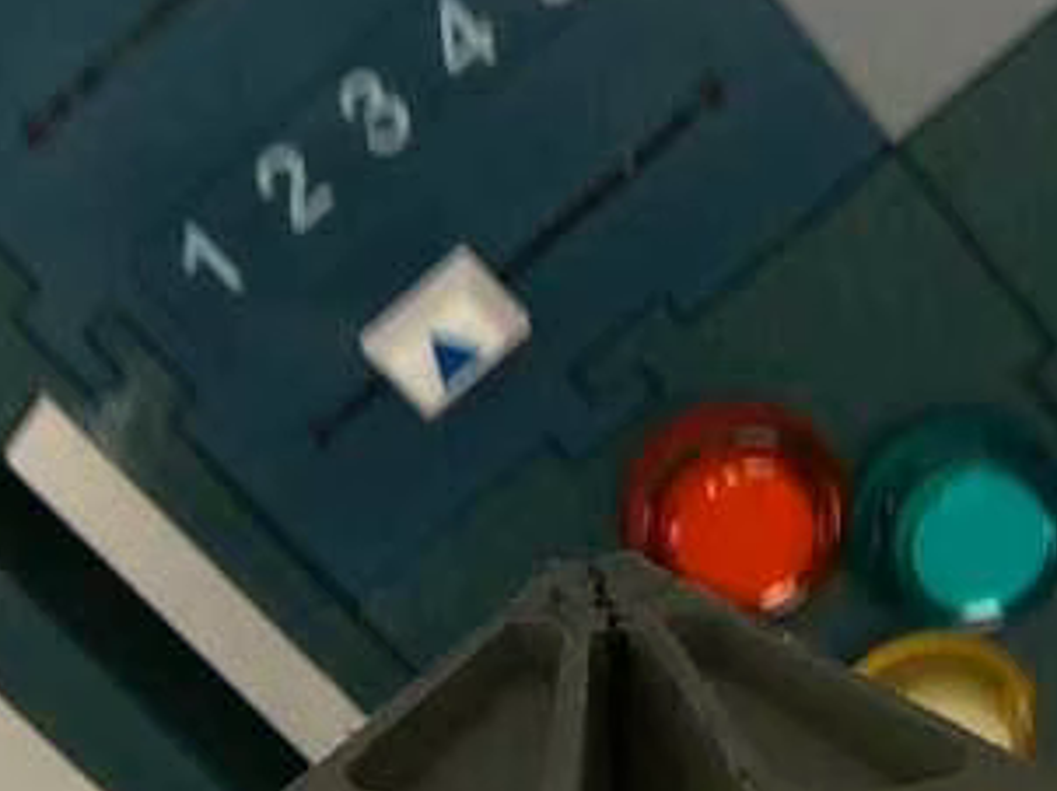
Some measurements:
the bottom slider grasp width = 2.0 cm.
